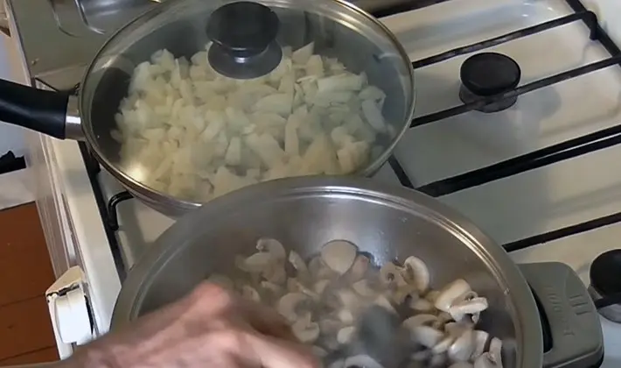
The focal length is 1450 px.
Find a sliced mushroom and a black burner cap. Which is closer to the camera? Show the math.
Sliced mushroom: pixel (451, 294), depth ≈ 107.0 cm
Black burner cap: pixel (490, 74), depth ≈ 125.9 cm
Depths: 107.0 < 125.9
Closer to the camera: sliced mushroom
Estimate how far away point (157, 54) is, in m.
1.252
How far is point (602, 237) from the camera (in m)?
1.168
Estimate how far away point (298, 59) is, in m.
1.246
